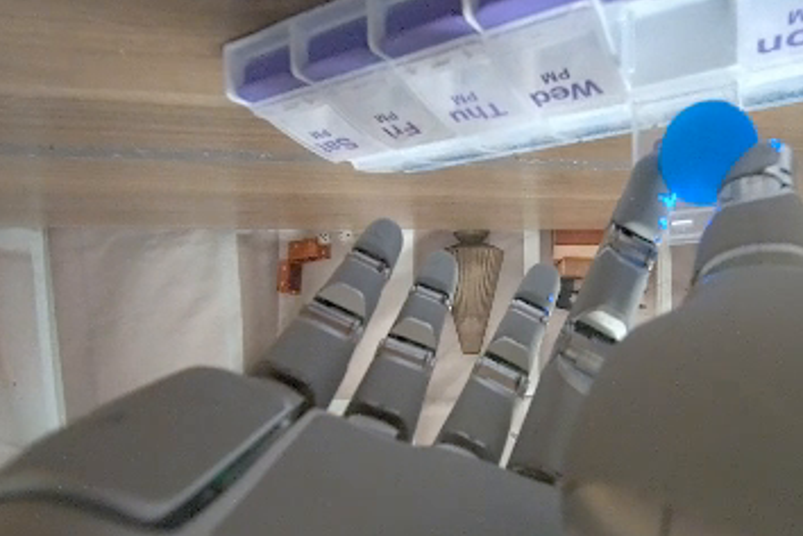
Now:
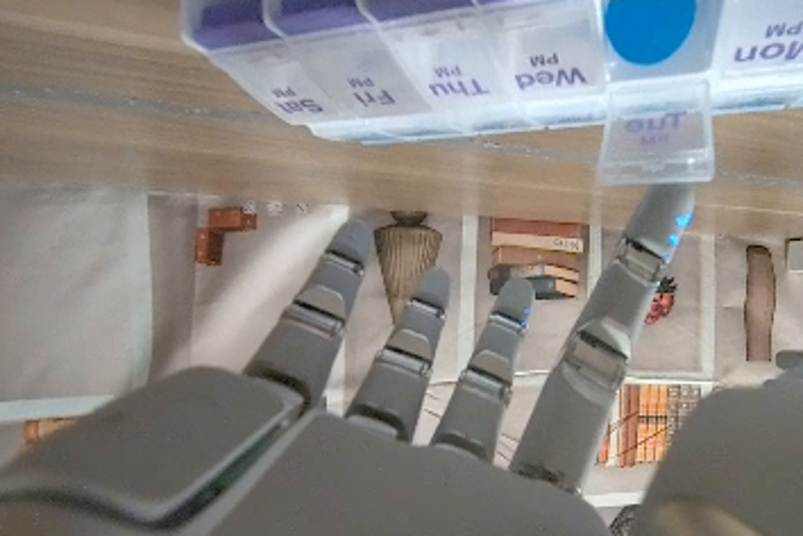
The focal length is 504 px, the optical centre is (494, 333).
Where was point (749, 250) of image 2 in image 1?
out of view
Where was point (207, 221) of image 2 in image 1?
[287, 253]
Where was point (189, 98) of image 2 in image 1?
[254, 146]
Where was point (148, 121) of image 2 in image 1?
[224, 169]
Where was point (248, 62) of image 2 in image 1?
[286, 110]
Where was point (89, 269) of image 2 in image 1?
[190, 303]
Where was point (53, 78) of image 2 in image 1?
[142, 140]
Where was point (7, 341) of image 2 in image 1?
[127, 370]
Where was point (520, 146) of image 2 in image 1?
[567, 159]
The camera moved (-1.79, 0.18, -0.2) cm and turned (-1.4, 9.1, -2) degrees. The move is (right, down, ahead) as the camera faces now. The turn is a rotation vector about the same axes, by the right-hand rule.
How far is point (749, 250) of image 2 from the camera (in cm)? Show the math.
In image 1: out of view, so can't triangulate
Estimated depth ≈ 73.0 cm
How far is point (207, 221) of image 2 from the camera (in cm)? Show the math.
In image 1: (287, 253)
Lens distortion: small, but non-square pixels can throw off triangulation
Estimated depth ≈ 50.9 cm
